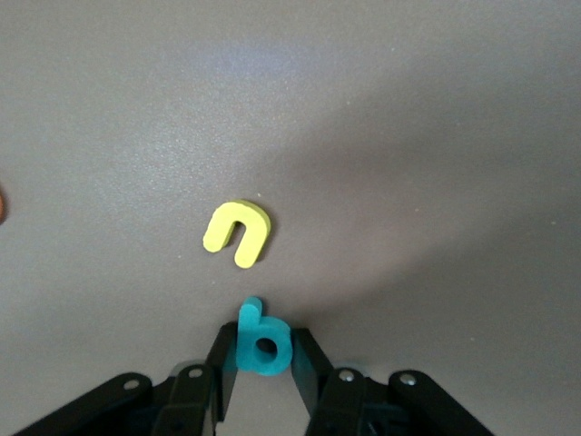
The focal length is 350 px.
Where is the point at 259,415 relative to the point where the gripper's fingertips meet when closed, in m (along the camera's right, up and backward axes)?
(-0.005, -0.033, -0.002)

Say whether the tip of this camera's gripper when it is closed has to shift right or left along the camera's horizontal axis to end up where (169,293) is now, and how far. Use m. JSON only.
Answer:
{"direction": "left", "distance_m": 0.045}

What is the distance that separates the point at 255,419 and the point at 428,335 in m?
0.090

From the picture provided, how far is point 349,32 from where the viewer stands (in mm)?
128

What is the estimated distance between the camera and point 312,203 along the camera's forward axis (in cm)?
14.3

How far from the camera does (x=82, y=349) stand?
171mm

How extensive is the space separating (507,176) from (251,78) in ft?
0.343

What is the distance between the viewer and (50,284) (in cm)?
16.6

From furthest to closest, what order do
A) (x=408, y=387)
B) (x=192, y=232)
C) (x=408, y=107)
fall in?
(x=192, y=232) > (x=408, y=107) > (x=408, y=387)

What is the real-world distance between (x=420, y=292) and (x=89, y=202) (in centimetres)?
14.8

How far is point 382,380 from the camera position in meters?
0.154

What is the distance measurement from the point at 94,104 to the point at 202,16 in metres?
0.058

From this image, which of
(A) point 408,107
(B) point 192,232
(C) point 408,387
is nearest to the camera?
(C) point 408,387

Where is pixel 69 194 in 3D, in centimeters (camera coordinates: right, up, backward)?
(-9.9, 1.1, -15.5)

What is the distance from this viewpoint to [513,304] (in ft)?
0.461

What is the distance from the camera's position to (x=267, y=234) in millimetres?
143

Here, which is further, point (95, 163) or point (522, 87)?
point (95, 163)

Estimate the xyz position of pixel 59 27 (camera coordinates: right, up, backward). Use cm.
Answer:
(-9.5, 7.8, -14.2)

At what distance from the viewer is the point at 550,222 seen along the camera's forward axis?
0.133m

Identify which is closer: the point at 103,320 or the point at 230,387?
the point at 230,387

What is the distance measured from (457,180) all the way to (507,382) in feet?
0.294

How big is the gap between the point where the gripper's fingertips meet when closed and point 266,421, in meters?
0.036

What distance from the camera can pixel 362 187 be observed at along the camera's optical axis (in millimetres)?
139

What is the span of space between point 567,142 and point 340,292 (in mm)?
101

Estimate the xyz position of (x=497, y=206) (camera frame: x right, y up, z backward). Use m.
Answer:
(0.079, 0.005, -0.134)

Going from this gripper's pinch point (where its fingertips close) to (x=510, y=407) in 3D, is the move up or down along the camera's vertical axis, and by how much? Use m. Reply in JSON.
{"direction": "down", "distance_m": 0.021}

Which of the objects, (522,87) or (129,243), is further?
(129,243)
